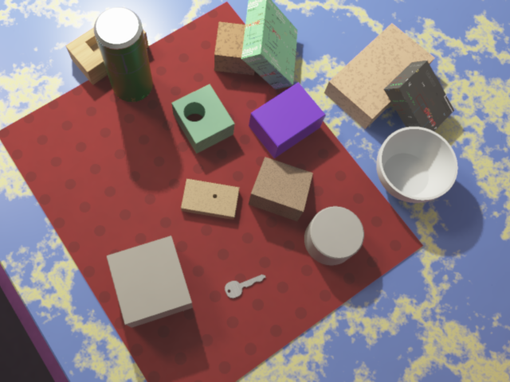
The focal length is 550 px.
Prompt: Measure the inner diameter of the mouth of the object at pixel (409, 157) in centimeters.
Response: 8.6

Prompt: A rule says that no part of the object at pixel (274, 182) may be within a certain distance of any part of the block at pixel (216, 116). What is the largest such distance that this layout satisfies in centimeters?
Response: 5.0

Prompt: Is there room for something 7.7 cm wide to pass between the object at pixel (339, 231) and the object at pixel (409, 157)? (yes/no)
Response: no

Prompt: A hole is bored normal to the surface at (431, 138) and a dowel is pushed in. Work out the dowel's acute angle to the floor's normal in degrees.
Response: 82

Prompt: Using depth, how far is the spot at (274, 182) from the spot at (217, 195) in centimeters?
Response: 7.1

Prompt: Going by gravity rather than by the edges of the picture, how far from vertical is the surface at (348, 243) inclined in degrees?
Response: 90

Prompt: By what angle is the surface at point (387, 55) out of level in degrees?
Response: 0

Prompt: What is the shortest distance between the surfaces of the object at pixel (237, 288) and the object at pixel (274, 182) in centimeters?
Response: 7.7

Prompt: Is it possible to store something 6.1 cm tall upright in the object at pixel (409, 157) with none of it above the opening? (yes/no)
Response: no

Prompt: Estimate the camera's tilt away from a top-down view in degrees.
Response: 18

